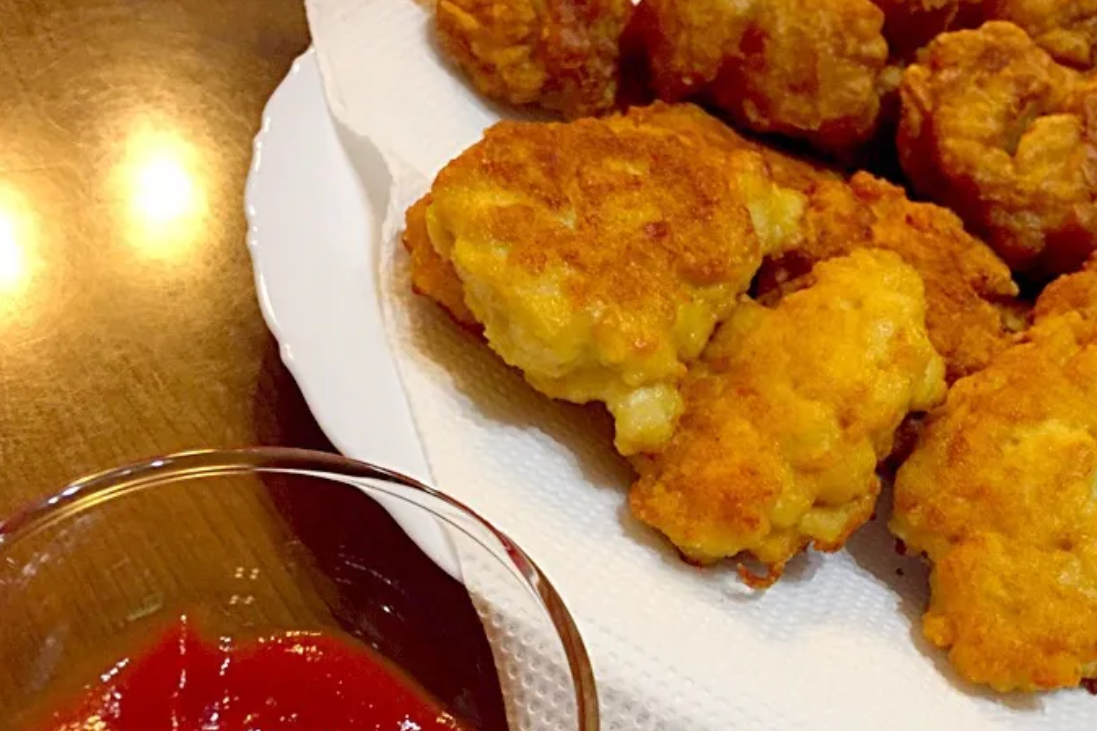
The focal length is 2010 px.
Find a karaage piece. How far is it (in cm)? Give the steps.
Position in the image: (606, 254)
Opposite edges: (427, 225), (752, 277)
Apparent span = √((752 − 427)² + (277 − 225)²) = 329 px
Actual span ≈ 5.8 cm
Depth = focal length × actual span / apparent span = 2010 × 5.8 / 329 = 35.4 cm
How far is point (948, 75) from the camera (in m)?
0.42
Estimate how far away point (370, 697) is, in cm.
28.5
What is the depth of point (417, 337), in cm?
36.5
